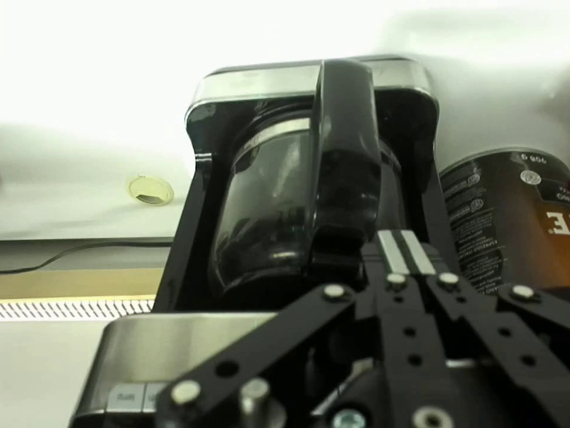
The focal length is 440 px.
The camera sees the dark coffee tin at (518, 219) at a depth of 13.9 inches.
Comparing the point at (151, 227) and the point at (528, 194), the smaller distance from the camera belongs to the point at (528, 194).
Taking depth into account, the dark coffee tin at (518, 219) and the point at (272, 74) are 9.4 inches apart.
